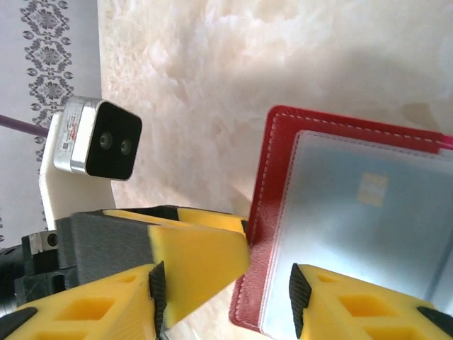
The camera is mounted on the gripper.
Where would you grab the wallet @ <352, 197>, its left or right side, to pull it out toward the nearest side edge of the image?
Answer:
right
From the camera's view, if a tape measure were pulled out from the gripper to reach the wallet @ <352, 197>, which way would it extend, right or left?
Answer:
right
